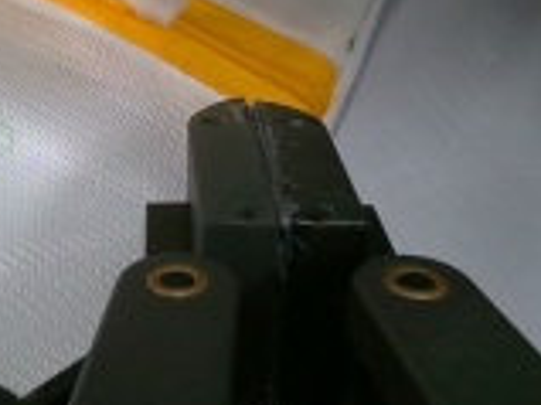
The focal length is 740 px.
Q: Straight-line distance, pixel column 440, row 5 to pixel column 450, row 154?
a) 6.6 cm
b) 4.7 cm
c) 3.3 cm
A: c
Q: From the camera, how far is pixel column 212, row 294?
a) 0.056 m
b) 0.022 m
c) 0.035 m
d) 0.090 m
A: a
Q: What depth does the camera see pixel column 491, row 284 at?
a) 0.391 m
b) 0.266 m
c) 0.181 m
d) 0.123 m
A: d
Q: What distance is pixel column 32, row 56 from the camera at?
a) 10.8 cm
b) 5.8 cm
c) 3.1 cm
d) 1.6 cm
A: a
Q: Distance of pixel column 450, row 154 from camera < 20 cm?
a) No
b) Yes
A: b
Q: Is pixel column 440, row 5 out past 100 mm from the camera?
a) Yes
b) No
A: a
